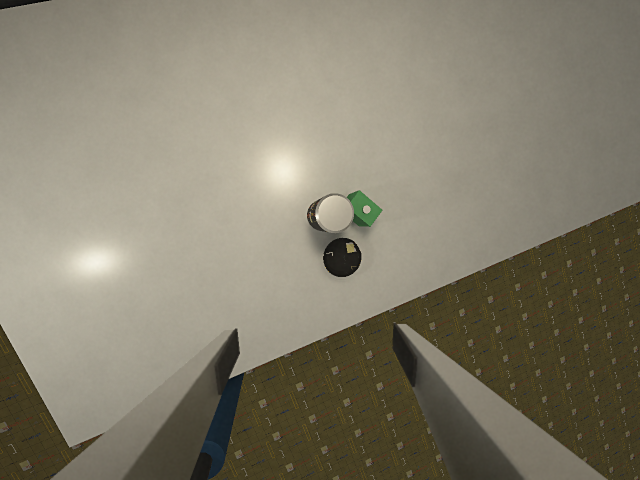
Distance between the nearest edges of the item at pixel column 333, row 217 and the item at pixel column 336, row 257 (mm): 24 millimetres
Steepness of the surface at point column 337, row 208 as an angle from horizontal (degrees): 0 deg
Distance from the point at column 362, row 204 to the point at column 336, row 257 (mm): 132 millimetres
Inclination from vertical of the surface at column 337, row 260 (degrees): 90 deg
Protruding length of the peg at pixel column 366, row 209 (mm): 7 millimetres
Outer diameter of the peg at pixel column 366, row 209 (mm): 15 millimetres
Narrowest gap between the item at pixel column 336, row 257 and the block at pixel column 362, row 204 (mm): 36 millimetres
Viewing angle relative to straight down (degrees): 11 deg
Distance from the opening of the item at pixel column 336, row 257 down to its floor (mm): 13 millimetres
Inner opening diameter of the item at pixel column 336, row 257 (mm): 83 millimetres
